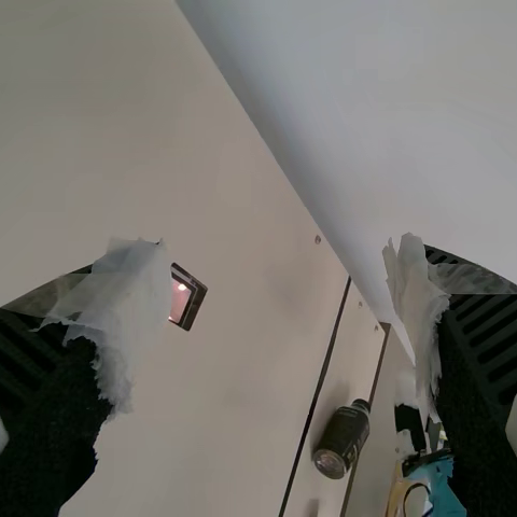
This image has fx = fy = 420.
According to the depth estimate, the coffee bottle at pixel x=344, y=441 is 29 inches from the camera.
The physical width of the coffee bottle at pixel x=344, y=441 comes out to 3 inches.
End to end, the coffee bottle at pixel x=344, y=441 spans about 7 inches.
